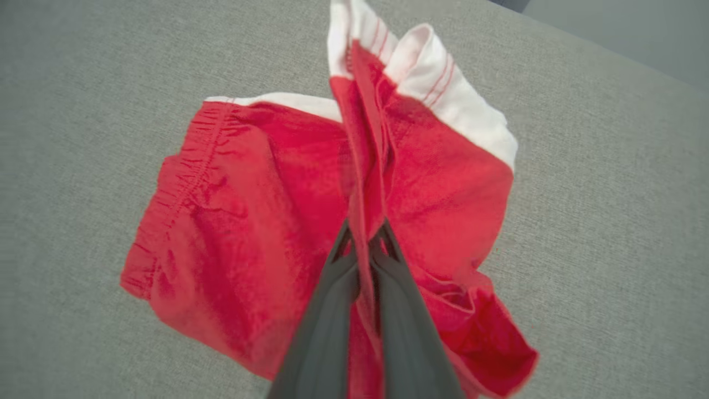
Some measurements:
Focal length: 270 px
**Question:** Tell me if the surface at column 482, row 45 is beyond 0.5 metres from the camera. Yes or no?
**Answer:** No

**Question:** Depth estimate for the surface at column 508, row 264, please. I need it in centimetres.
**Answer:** 18.1 centimetres

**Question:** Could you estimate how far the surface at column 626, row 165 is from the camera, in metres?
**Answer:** 0.205 metres

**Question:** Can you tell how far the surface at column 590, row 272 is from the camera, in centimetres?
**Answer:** 18.3 centimetres

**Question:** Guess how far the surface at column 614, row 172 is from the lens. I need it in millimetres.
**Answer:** 203 millimetres

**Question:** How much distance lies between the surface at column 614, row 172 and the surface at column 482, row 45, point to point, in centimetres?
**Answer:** 14.4 centimetres

